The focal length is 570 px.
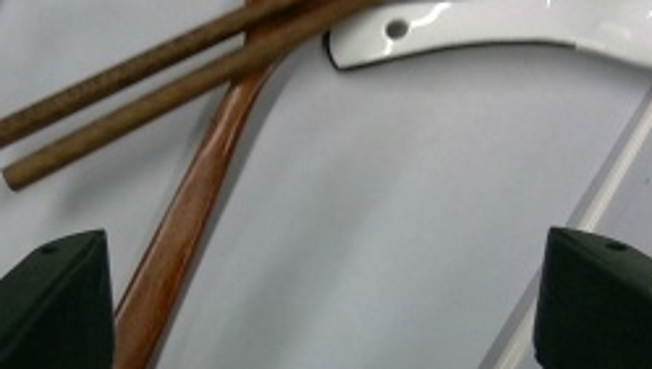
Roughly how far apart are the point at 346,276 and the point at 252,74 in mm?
64

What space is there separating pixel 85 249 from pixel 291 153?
0.091 metres

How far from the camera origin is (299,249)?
167 millimetres

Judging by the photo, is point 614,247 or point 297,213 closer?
point 614,247

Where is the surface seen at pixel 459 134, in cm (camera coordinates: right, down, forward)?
(3.9, -1.4, 17.4)

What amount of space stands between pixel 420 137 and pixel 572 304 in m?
0.088

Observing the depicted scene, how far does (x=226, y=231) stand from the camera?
16.7 centimetres

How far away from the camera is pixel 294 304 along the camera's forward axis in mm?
165

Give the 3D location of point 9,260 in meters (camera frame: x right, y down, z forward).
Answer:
(-0.096, 0.023, 0.163)

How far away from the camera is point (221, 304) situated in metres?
0.164

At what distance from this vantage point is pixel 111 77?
0.153m

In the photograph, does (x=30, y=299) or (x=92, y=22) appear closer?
(x=30, y=299)

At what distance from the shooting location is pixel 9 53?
0.172m

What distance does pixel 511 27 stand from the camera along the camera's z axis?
16.5cm

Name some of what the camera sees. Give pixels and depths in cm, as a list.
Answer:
- brown chopsticks (226,69): 15.6 cm

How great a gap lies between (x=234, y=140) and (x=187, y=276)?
0.139ft

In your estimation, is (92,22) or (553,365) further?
(92,22)

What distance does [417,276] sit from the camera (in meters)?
0.168
